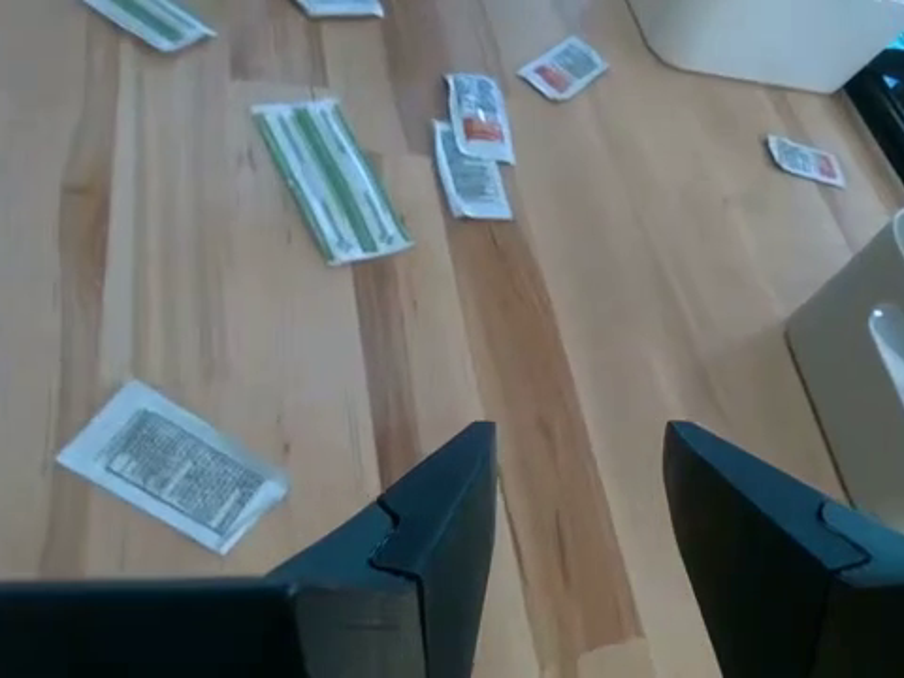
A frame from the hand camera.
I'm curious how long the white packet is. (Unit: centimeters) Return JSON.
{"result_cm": 6.2}
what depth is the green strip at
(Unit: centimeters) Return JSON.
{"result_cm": 27.3}
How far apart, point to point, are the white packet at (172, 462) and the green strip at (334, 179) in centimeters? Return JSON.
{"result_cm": 13.8}
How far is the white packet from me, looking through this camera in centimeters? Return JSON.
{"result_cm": 19.7}
